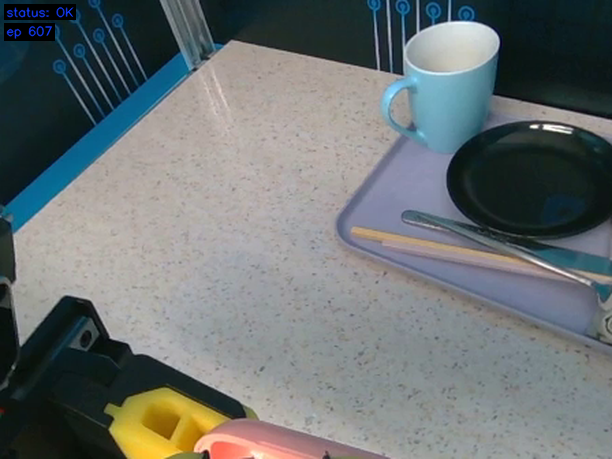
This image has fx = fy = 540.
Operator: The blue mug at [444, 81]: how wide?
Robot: 3.6 inches.
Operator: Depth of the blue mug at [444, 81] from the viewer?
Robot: 18.5 inches.
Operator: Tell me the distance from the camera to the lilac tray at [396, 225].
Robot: 20.1 inches.
